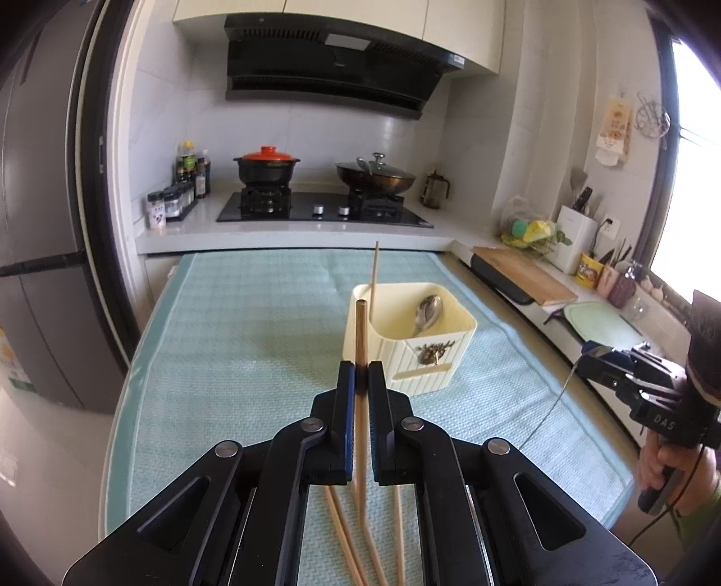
**Give me the depth of the point at (159,433).
A. 48.1 centimeters B. 14.7 centimeters C. 8.1 centimeters D. 26.6 centimeters**
D

**Give me the depth of the point at (235,299).
A. 231.9 centimeters B. 112.0 centimeters C. 26.1 centimeters D. 54.1 centimeters**
D

**Give me the depth of the point at (384,473).
A. 1.4 centimeters B. 2.9 centimeters C. 6.2 centimeters**
C

